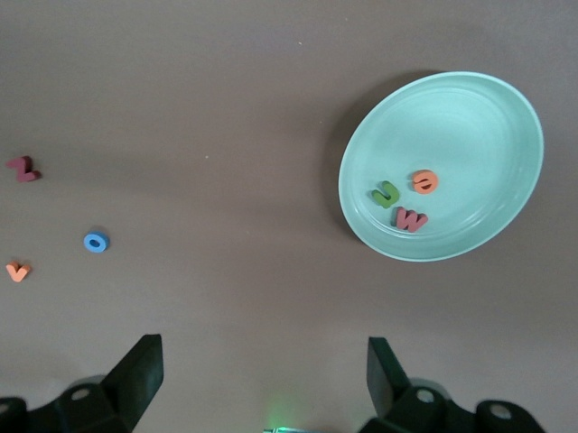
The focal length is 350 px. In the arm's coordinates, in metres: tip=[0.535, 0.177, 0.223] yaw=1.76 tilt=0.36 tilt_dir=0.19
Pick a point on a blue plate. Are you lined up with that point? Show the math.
Blue plate: pixel (464, 126)
Where the gripper would land: (278, 175)
Gap right in the image ≈ 0.184 m
Gap up in the image ≈ 0.052 m
Image right, in the arm's axes = (cos(yaw), sin(yaw)) = (cos(1.76), sin(1.76)) = (-0.188, 0.982)
Image up, in the arm's axes = (-sin(yaw), cos(yaw)) = (-0.982, -0.188)
Move = gap right × image right + gap up × image up = 0.184 × (-0.188, 0.982) + 0.052 × (-0.982, -0.188) = (-0.086, 0.171) m
Goal = tip + move = (0.535, 0.177) + (-0.086, 0.171) = (0.449, 0.348) m
Distance to move = √((-0.086)² + 0.171²) = 0.191 m
Lined up (within 0.02 m)? 0.191 ≥ 0.02, so no
